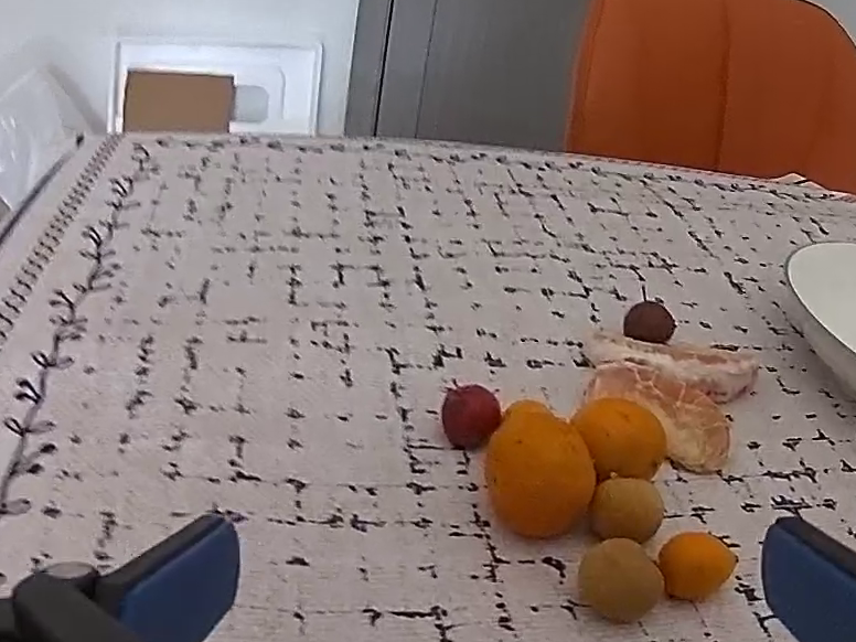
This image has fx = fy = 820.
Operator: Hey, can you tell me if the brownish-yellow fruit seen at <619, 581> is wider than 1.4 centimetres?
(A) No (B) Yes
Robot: B
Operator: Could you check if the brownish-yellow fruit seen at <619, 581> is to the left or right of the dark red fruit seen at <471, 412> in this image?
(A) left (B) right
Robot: B
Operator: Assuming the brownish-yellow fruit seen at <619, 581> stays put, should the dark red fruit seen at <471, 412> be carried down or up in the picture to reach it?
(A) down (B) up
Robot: A
